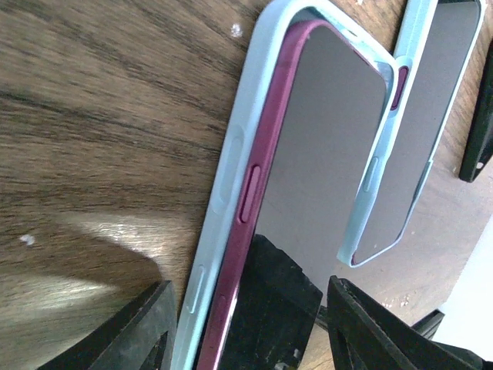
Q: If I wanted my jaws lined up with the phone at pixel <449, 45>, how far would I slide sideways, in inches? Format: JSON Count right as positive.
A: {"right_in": 4.3}
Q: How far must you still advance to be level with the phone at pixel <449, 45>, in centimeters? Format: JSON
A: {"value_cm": 11.1}
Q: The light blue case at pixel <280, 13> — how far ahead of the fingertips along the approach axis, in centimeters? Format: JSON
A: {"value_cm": 2.2}
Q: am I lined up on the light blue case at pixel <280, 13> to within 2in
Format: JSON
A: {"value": false}
